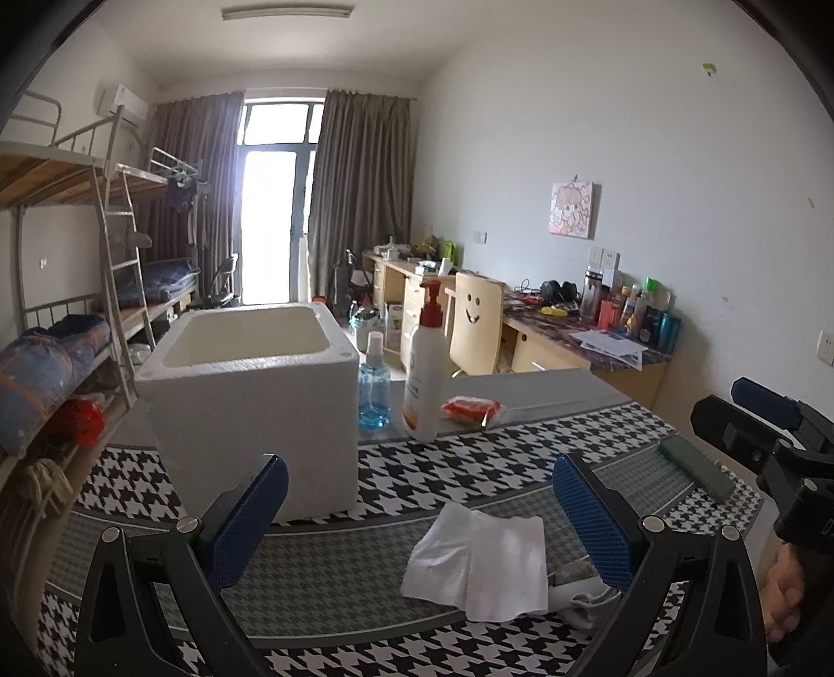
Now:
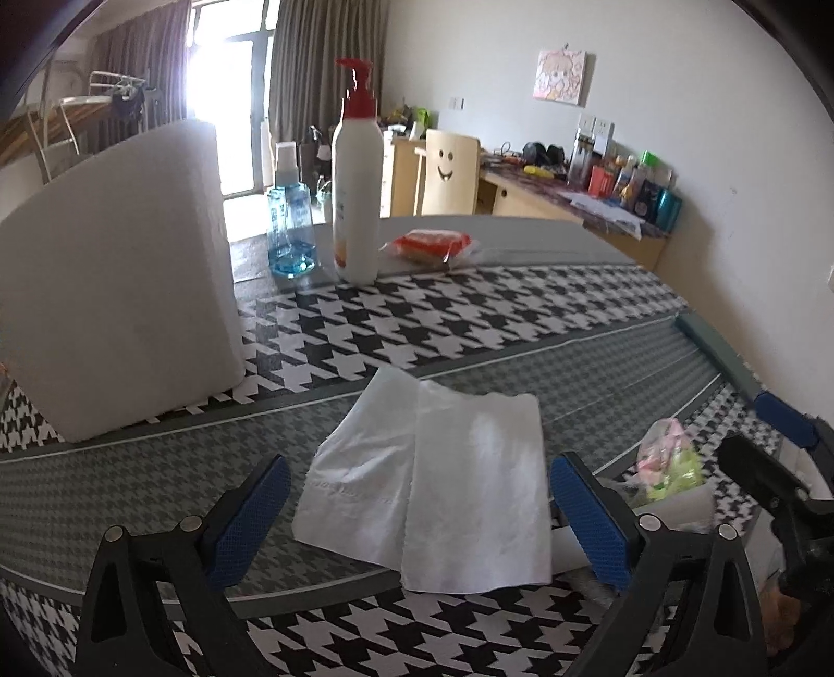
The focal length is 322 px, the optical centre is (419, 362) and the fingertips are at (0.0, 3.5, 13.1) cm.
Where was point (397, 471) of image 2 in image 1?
[462, 559]
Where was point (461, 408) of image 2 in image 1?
[496, 526]
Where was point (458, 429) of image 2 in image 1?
[495, 537]
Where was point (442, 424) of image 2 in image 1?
[486, 535]
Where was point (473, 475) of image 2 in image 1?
[504, 561]
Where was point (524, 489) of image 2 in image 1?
[533, 566]
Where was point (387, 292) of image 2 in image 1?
[443, 448]
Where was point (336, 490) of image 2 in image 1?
[428, 569]
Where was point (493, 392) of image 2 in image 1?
[515, 516]
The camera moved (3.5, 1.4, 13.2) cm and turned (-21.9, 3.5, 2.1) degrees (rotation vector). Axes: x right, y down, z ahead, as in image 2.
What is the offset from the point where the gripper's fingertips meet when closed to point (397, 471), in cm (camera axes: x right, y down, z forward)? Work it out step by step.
In image 1: (462, 559)
Lens distortion: too large to triangulate
Depth ≈ 14.7 cm
Right of the camera ≈ -1.0 cm
Down from the camera ≈ 5.2 cm
From the fingertips = (right, down, depth) - fingertips = (-1.0, 5.2, 14.7) - (0.0, 3.5, 13.1) = (-1.0, 1.7, 1.6) cm
Would the fingertips close on that exact spot? no
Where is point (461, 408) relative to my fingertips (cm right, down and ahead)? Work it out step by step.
In image 1: (496, 526)
Lens distortion: too large to triangulate
Depth ≈ 18.0 cm
Right of the camera = (x - centre x) · depth / focal length = (461 - 419) · 18.0 / 322 = 2.3 cm
Down from the camera = (y - centre y) · depth / focal length = (408 - 362) · 18.0 / 322 = 2.6 cm
From the fingertips = (right, down, depth) - fingertips = (2.3, 2.6, 18.0) - (0.0, 3.5, 13.1) = (2.3, -0.9, 4.9) cm
Would the fingertips close on that exact spot? no
